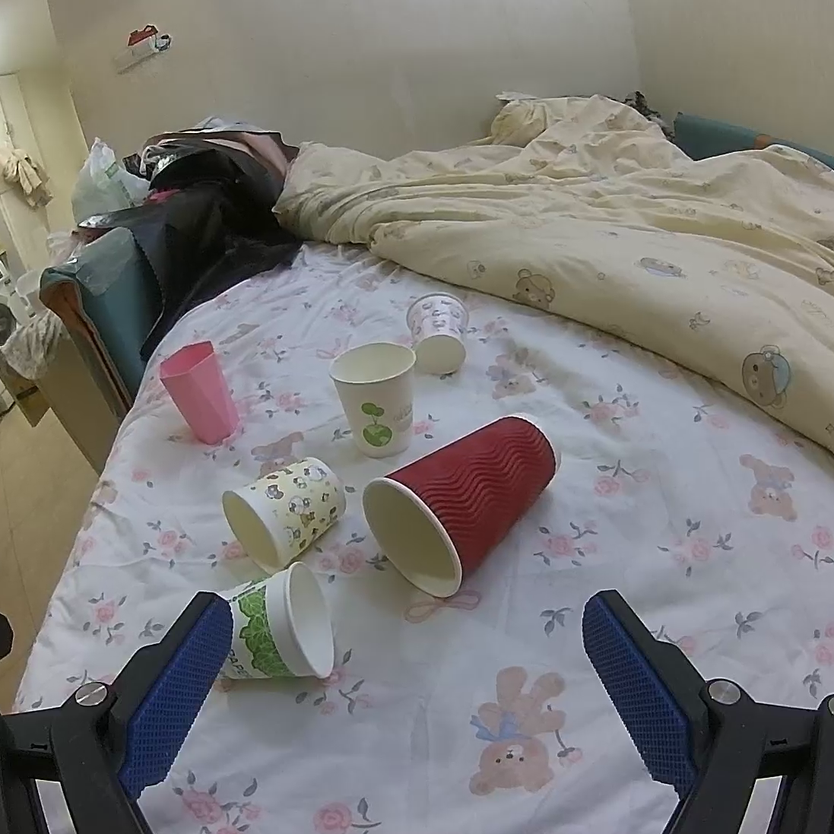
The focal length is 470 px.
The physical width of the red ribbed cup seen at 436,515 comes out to 7.1 cm.
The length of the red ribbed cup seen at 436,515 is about 13.3 cm.
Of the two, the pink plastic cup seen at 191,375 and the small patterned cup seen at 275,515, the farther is the pink plastic cup.
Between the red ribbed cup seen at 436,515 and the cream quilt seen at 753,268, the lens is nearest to the red ribbed cup.
